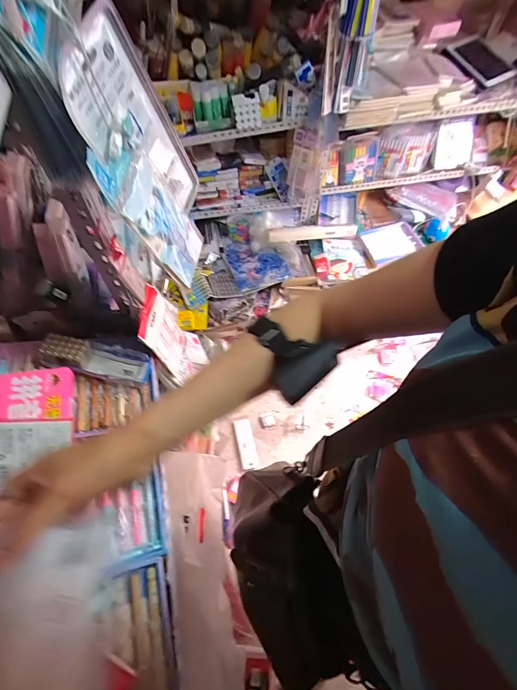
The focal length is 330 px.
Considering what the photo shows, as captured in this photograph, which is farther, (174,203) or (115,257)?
(115,257)

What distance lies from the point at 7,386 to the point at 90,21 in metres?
0.420

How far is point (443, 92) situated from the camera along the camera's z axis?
3.826ft

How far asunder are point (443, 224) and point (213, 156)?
3.411 feet

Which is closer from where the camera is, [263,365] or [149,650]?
[263,365]

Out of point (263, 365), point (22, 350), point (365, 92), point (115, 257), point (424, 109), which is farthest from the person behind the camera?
point (424, 109)

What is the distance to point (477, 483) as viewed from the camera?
5.98 inches

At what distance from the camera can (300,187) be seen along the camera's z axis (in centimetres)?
127.5

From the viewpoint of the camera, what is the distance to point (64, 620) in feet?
0.677

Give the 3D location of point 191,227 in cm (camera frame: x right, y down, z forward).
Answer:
(-8.3, -14.6, 40.5)

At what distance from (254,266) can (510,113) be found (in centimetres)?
119.6

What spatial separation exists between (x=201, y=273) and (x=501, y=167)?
1.429 m

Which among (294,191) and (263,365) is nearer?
(263,365)

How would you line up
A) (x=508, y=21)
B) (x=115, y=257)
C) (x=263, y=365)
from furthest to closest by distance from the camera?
(x=508, y=21) → (x=115, y=257) → (x=263, y=365)

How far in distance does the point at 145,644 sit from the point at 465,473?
42.7 cm

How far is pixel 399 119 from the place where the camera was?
115.1 cm

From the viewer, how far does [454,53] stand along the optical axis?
1.263 m

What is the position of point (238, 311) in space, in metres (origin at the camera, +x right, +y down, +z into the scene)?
(-0.074, -0.125, 1.229)

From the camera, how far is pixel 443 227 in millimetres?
1460

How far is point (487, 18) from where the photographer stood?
4.563ft

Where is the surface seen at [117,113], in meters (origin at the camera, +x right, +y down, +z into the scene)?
(-0.120, -0.198, 0.278)

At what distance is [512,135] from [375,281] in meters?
1.738

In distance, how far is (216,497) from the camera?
636 millimetres
